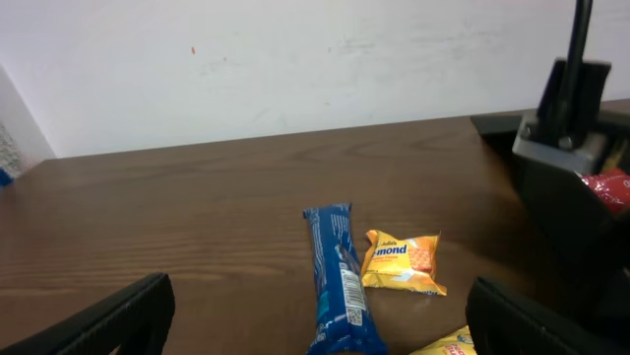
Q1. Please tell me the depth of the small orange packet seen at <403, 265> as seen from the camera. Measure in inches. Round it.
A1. I'd estimate 11 in.

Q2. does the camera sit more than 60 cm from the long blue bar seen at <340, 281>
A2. Nope.

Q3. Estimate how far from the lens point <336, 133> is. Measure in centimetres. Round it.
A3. Roughly 59 cm.

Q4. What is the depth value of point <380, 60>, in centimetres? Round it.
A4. The depth is 55 cm.

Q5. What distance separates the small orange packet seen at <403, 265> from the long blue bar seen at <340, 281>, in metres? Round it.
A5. About 0.06 m.

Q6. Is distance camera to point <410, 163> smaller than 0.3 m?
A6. Nope.

